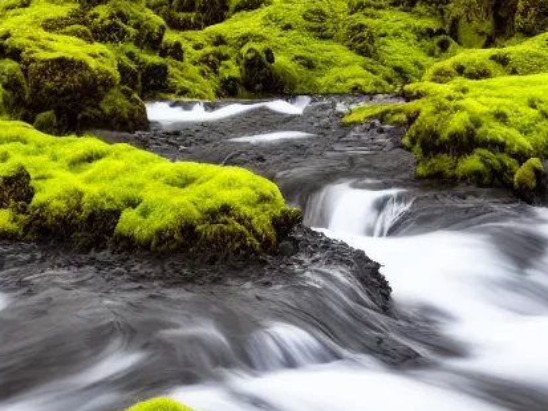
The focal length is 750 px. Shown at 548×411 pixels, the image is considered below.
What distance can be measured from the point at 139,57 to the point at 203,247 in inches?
926

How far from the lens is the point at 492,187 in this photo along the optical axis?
60.9 ft

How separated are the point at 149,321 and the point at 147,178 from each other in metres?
4.55

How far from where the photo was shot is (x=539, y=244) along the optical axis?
49.8 feet

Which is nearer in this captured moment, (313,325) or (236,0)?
(313,325)

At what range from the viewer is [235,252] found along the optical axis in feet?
39.9

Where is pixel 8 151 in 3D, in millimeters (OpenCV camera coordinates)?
(-6307, -1286, 17890)

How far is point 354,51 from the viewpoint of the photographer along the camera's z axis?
153ft

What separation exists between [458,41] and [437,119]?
107 ft

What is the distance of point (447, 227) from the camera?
16.0 m

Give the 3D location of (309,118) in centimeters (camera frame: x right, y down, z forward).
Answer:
(150, -363, 3120)

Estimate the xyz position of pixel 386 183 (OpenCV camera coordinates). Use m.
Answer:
(2.88, -0.56, 19.06)

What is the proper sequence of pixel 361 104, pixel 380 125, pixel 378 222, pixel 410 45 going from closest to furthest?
pixel 378 222 < pixel 380 125 < pixel 361 104 < pixel 410 45

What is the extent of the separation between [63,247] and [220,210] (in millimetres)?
2791

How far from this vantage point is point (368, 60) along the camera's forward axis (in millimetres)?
45773

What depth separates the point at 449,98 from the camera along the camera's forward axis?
70.6ft

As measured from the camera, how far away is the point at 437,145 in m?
19.9

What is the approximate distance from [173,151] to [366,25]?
90.9ft

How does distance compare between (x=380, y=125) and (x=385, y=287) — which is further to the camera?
(x=380, y=125)

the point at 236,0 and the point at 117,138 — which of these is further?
the point at 236,0

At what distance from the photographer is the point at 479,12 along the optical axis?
164 ft

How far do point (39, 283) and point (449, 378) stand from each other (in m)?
6.21

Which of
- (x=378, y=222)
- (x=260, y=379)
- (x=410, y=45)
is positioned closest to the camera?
(x=260, y=379)
